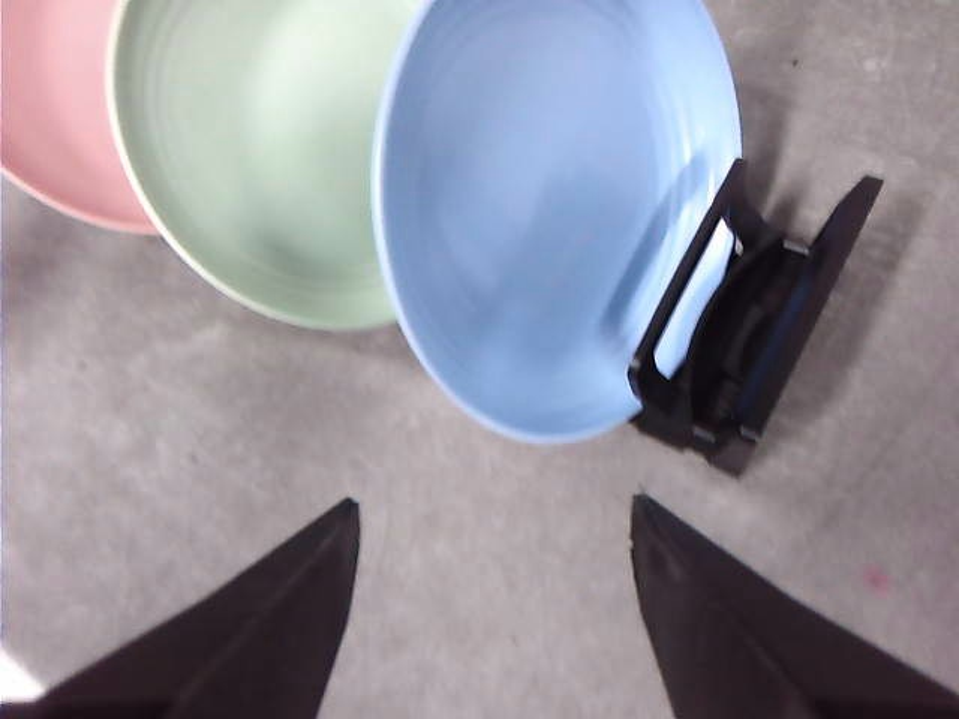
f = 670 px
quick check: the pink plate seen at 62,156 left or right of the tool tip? left
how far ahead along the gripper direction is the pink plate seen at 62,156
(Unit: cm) about 28.7 cm
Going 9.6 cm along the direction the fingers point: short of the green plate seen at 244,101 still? yes
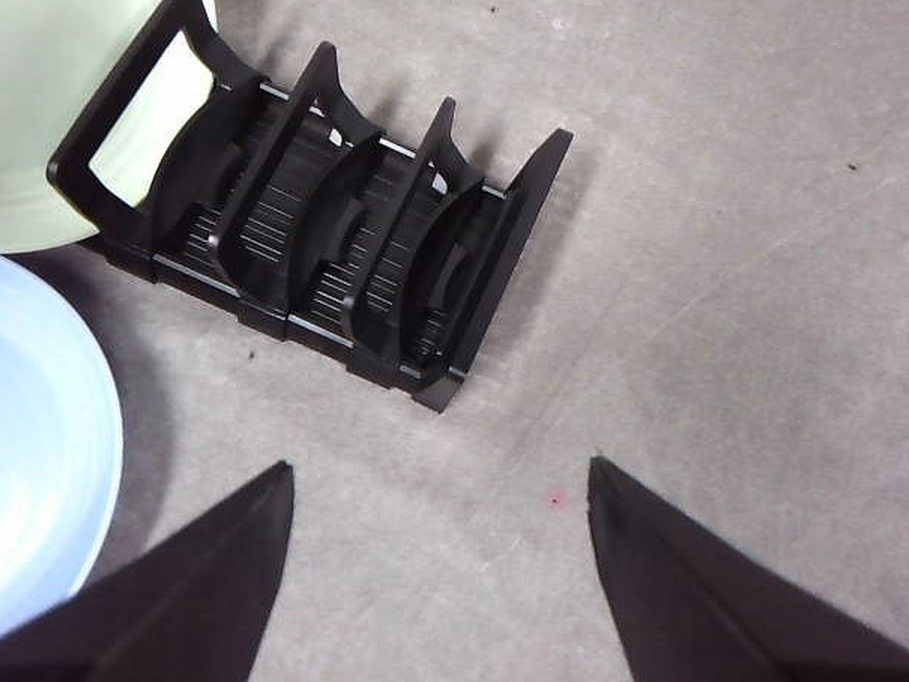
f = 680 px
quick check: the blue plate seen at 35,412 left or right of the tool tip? left
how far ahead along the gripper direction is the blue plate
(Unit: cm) about 16.3 cm
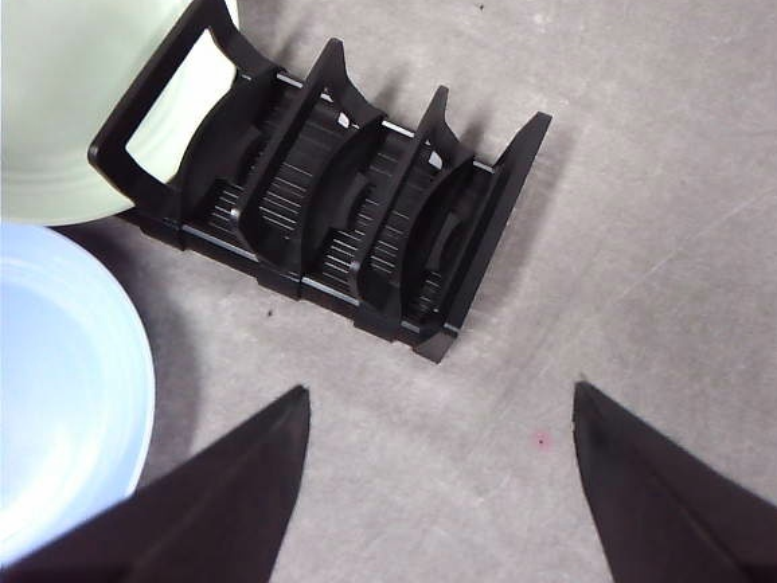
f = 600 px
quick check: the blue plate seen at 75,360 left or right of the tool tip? left
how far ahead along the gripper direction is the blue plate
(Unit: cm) about 16.1 cm
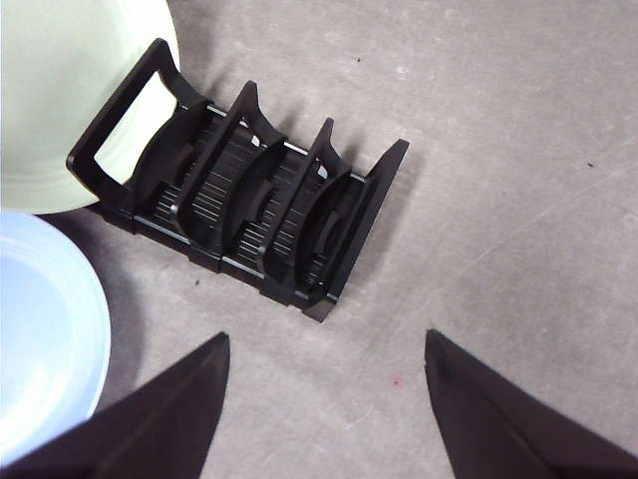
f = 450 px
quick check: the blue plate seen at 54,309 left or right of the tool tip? left
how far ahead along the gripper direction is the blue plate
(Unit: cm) about 16.2 cm
